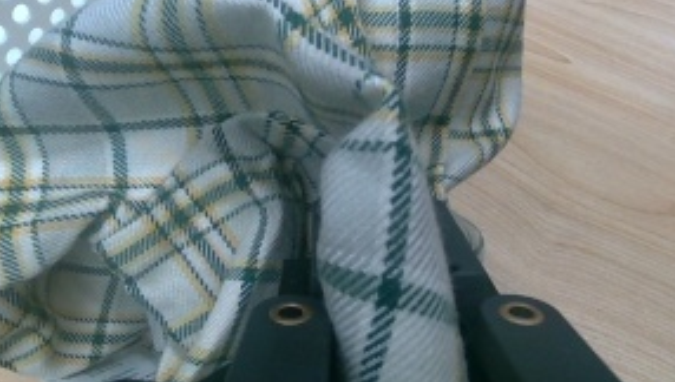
For the point at 652,291 versus the point at 178,130, closer to the camera is the point at 178,130.
From the point at 652,291 to the point at 506,317 it is 194 mm.
The camera is separated from the point at 506,317 by 73 mm.
The point at 581,83 appears at a camera distance of 275 mm.
From the lens, the point at 220,194 is about 113 mm away.
Between the point at 671,178 and the point at 482,380, the one lying at greater depth is the point at 671,178.
